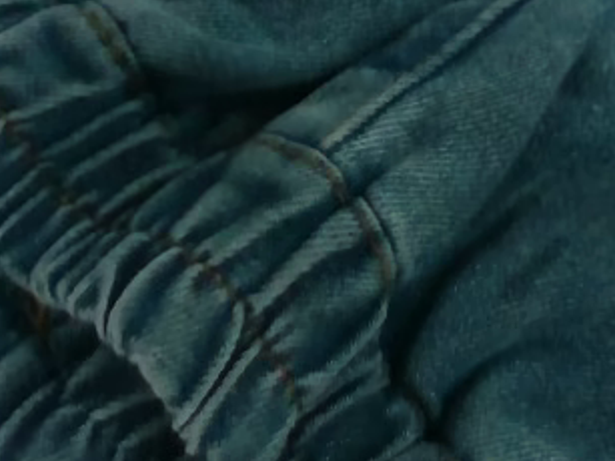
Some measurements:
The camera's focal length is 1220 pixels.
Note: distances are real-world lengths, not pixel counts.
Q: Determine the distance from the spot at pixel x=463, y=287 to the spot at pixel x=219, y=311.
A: about 5.0 centimetres
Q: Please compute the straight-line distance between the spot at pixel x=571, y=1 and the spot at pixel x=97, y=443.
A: about 11.9 centimetres
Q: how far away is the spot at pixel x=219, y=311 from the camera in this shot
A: about 18.5 centimetres
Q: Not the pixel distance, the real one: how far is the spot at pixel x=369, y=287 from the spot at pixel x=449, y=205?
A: about 2.4 centimetres
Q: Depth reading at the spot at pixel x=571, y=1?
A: about 23.3 centimetres
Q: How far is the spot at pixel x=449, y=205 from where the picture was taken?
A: about 21.0 centimetres
